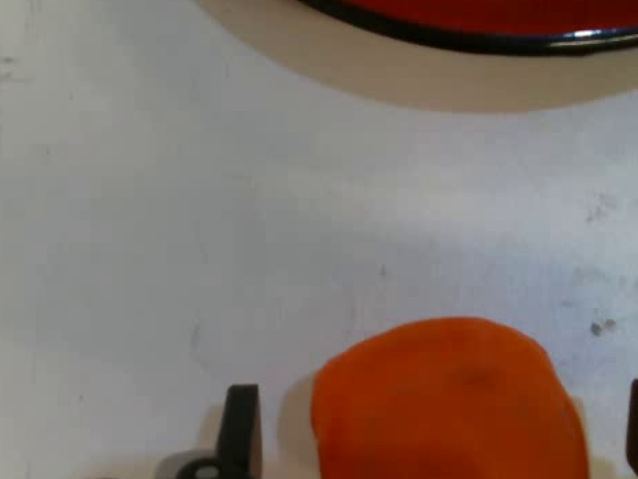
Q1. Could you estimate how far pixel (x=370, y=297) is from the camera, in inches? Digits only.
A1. 9.3

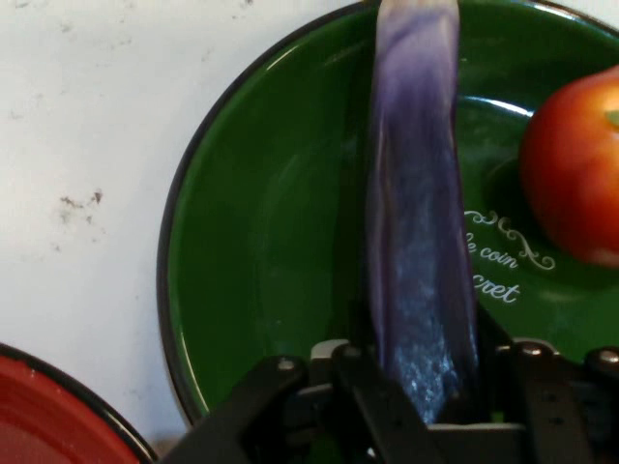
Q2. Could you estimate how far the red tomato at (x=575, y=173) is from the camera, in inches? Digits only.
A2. 7.7

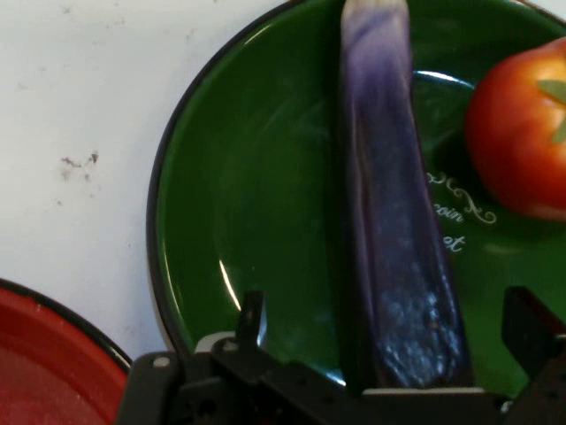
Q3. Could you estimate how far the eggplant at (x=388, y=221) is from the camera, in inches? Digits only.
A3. 8.0

